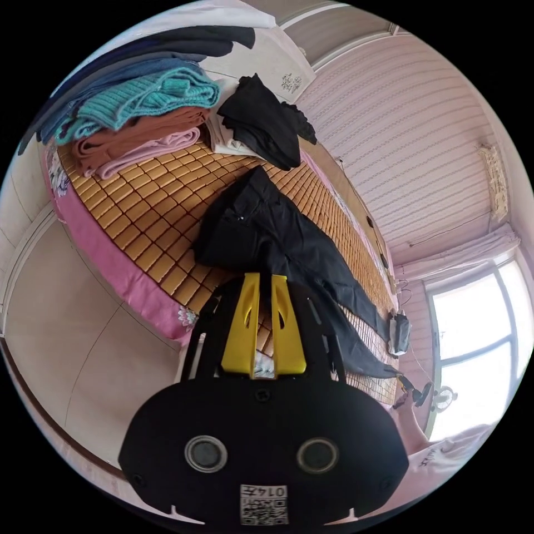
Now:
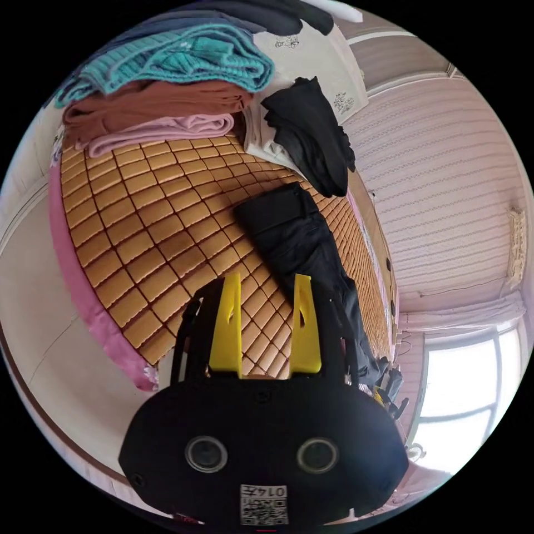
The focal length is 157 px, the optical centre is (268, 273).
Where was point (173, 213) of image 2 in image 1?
[177, 204]
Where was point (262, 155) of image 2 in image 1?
[227, 151]
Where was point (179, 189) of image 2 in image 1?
[176, 188]
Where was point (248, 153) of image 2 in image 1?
[216, 152]
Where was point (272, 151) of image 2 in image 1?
[234, 146]
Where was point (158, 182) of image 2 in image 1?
[160, 186]
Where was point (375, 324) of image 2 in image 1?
[366, 273]
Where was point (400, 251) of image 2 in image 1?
[379, 208]
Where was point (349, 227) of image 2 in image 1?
[317, 192]
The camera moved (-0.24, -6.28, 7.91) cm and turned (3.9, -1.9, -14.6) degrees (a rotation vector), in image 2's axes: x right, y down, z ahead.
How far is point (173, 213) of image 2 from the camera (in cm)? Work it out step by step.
Same point in image 1: (177, 204)
Lens distortion: too large to triangulate
Estimated depth ~ 15.6 cm
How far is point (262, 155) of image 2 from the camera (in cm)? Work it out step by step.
Same point in image 1: (227, 151)
Lens distortion: too large to triangulate
Estimated depth ~ 25.7 cm
